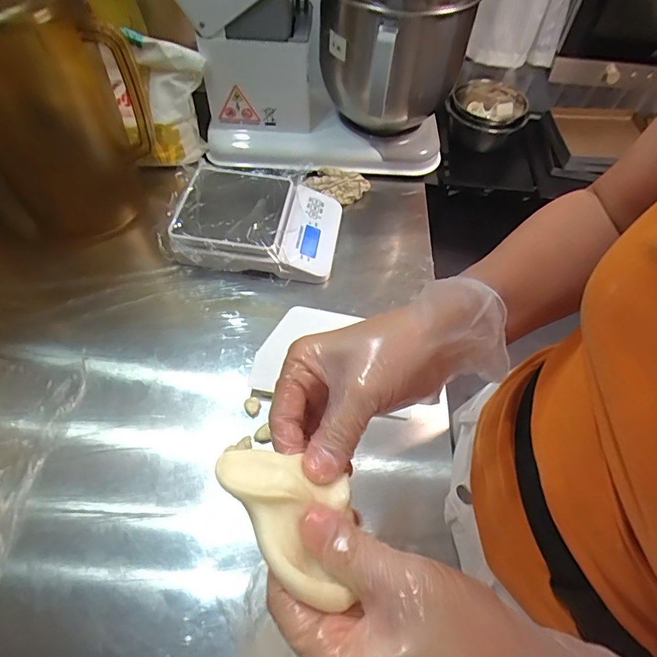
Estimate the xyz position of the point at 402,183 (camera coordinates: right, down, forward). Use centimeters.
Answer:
(13.0, -25.6, 79.5)

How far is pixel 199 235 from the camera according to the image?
0.612m

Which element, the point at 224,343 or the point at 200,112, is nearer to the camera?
the point at 224,343

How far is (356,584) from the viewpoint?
0.623 ft

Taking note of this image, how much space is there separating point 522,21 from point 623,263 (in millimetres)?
1553

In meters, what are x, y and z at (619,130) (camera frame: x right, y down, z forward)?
(1.073, -0.729, 1.655)

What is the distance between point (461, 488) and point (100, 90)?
0.684 m

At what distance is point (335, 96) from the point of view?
2.453 ft

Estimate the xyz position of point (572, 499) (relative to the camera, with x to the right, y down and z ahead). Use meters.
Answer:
(0.149, 0.105, 0.275)

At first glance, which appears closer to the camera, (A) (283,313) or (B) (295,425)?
(B) (295,425)

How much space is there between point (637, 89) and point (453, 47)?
1492mm

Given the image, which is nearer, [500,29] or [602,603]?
[602,603]

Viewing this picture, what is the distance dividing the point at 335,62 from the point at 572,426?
62.0 centimetres

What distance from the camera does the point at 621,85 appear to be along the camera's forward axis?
5.413 ft

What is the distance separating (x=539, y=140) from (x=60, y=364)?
5.731ft

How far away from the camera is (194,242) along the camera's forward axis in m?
0.618

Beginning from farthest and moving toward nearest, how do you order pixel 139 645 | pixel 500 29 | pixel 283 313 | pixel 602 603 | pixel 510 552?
pixel 500 29 → pixel 283 313 → pixel 139 645 → pixel 510 552 → pixel 602 603

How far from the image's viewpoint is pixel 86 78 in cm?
58.9

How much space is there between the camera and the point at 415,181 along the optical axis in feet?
2.629

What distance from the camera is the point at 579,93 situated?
1636 mm

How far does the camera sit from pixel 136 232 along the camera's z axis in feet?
2.375

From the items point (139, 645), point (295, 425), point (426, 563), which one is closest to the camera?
point (426, 563)

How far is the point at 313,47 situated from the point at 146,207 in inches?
14.89
